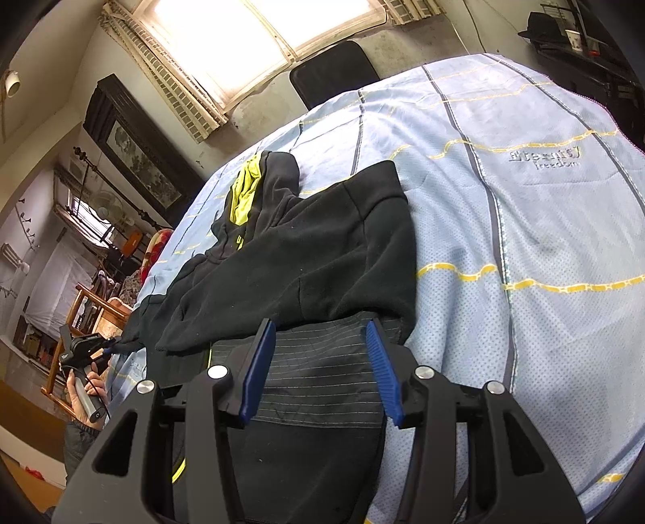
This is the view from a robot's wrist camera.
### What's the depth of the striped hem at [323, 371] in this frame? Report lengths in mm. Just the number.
144

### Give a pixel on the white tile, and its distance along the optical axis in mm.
Not in view.

